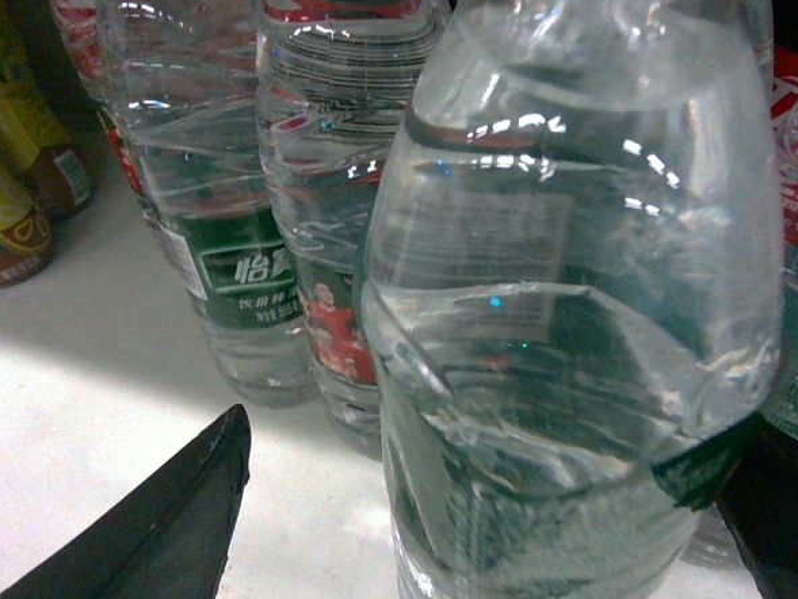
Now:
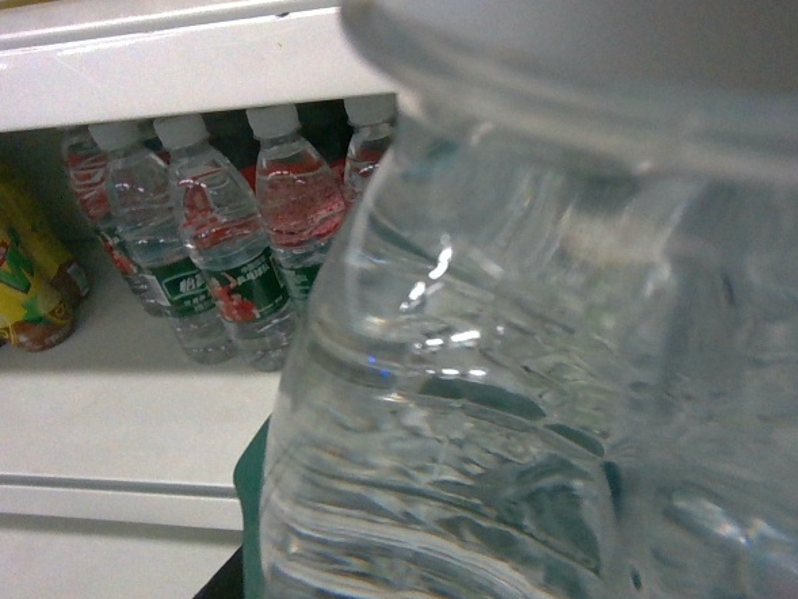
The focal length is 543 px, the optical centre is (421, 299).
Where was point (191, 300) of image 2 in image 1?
[255, 299]
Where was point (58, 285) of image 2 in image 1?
[36, 182]
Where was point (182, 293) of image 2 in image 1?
[237, 283]
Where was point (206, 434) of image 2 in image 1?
[236, 590]
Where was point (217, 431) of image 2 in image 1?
[259, 589]
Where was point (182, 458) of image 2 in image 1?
out of view
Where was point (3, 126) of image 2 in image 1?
out of view
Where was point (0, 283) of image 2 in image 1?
out of view
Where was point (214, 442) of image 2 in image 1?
out of view
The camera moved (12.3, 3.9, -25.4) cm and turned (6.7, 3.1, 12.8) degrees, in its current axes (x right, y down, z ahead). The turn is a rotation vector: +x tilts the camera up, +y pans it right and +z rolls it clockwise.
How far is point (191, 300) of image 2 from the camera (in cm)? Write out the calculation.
Match in image 1: (255, 299)
Lens distortion: small
Corrected for the turn = (255, 299) rotated by (-6.7, -3.1, -12.8) degrees = (232, 404)
Disparity in y = 404 - 300 = 104 px
Pixels from centre = 404 - 299 = 105 px
Depth = (focal length * move down - pixels from centre * move ahead) / disparity = (543 * 3.9 - 105 * (-25.4)) / 104 = (2117.7 - (-2667)) / 104 = 4784.7 / 104 = 46.0 cm
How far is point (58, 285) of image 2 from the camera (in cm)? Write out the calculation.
Match in image 1: (36, 182)
Lens distortion: small
Corrected for the turn = (36, 182) rotated by (-6.7, -3.1, -12.8) degrees = (-16, 337)
Disparity in x = -16 - 58 = -74 px
Pixels from centre = -16 - 421 = -437 px
Depth = (focal length * move right - pixels from centre * move ahead) / disparity = (543 * 12.3 - (-437) * (-25.4)) / (-74) = (6678.9 - 11099.8) / (-74) = -4420.9 / (-74) = 59.7 cm
